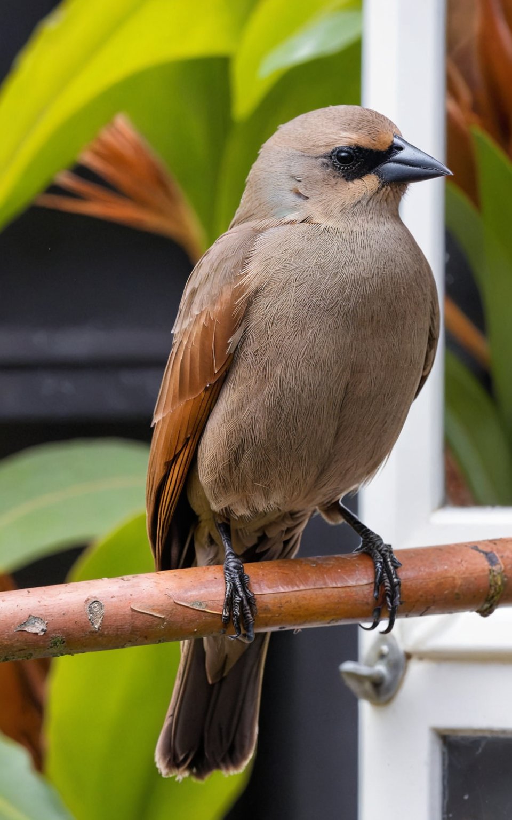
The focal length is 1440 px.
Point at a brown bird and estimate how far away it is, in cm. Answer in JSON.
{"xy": [285, 396], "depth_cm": 34.4}
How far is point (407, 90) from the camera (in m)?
0.43
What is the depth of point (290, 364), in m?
0.34
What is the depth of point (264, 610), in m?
0.34
